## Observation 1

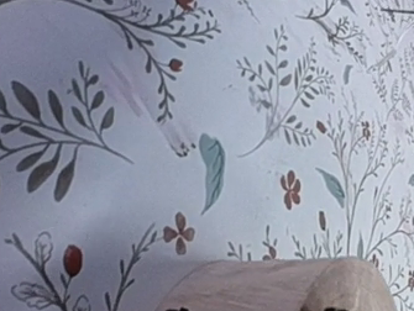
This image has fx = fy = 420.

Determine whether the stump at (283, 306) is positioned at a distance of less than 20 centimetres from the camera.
Yes.

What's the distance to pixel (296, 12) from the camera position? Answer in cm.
21.8 centimetres.

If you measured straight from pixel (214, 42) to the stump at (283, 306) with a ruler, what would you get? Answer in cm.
10.8 centimetres.

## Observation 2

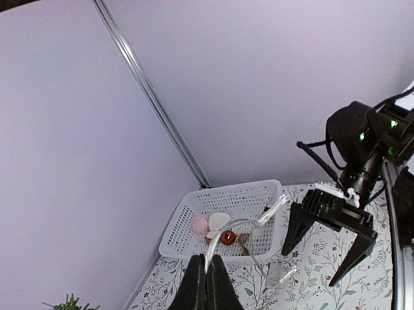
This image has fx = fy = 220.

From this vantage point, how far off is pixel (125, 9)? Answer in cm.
61.6 centimetres.

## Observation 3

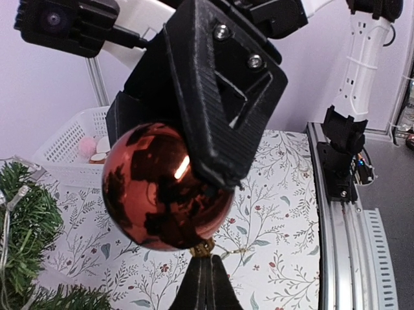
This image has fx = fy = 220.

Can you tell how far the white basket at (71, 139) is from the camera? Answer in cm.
54.0 centimetres.

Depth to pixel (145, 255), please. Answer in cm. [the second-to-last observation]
69.9 centimetres.

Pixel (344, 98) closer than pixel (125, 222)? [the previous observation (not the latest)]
Yes.

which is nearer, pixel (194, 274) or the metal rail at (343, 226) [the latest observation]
Pixel (194, 274).

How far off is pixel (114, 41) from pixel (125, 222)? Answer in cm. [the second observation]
62.8 centimetres.

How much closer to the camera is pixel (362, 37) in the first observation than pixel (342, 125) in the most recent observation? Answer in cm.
6.9 centimetres.

